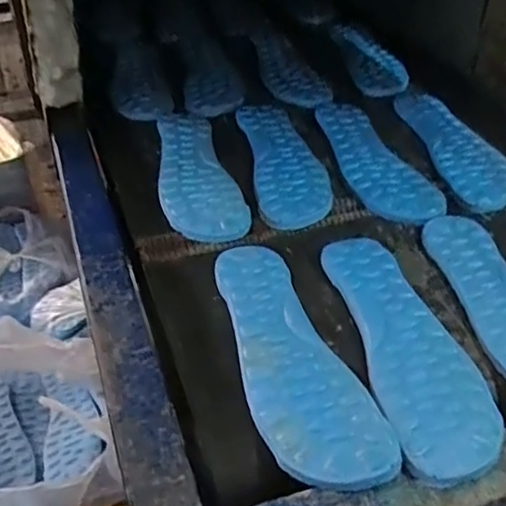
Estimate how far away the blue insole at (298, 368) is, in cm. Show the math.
Edge pixels: (218, 255), (370, 488)
Actual size ~ 21.1 cm
Size in the image = sqrt((370 - 218)**2 + (488 - 255)**2) = 278 px
Focal length ~ 620 px
Distance = focal length * actual size / size in the image = 620 * 21.1 / 278 = 47.1 cm
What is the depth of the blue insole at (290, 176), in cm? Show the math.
Edge pixels: (269, 105), (301, 229)
Actual size ~ 14.4 cm
Size in the image = sqrt((301 - 269)**2 + (229 - 105)**2) = 128 px
Distance = focal length * actual size / size in the image = 620 * 14.4 / 128 = 69.8 cm
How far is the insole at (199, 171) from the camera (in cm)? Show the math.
Edge pixels: (163, 117), (221, 242)
Actual size ~ 14.8 cm
Size in the image = sqrt((221 - 163)**2 + (242 - 117)**2) = 138 px
Distance = focal length * actual size / size in the image = 620 * 14.8 / 138 = 66.5 cm
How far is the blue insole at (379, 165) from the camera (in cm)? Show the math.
Edge pixels: (315, 109), (425, 221)
Actual size ~ 17.7 cm
Size in the image = sqrt((425 - 315)**2 + (221 - 109)**2) = 157 px
Distance = focal length * actual size / size in the image = 620 * 17.7 / 157 = 69.9 cm
